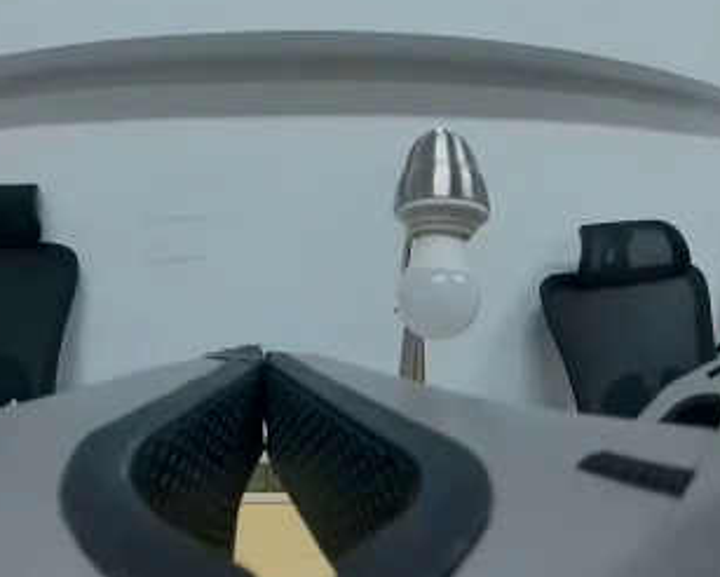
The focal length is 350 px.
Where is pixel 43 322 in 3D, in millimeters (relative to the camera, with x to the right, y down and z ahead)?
(-704, 127, 625)

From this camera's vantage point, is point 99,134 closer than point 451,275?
No

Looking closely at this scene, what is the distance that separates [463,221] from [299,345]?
0.746 metres

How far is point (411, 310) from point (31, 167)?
101.4 cm

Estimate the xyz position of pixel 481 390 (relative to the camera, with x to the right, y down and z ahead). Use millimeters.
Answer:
(347, 293, 1054)

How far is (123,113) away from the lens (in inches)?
26.32

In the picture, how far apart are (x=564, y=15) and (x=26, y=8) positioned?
57.17 inches

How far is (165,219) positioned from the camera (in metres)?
0.753

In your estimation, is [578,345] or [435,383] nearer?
[578,345]

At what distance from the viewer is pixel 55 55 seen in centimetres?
50.1

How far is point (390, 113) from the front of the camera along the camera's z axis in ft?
2.756

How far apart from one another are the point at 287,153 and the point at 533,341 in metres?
0.874

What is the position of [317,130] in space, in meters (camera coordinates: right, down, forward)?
(-0.092, -0.383, 0.803)

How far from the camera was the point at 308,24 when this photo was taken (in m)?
0.616

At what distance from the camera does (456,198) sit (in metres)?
0.195

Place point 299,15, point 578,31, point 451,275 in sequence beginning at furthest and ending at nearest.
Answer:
1. point 578,31
2. point 299,15
3. point 451,275

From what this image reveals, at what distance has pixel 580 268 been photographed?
88.7 cm

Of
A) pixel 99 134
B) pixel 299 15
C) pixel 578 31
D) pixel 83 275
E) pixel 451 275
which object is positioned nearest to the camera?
pixel 451 275

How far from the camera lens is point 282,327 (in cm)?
87.6

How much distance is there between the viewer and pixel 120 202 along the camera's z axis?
71.5 cm

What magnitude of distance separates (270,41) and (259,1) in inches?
3.77

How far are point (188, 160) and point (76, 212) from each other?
1.089ft

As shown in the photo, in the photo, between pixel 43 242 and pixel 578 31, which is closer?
pixel 43 242
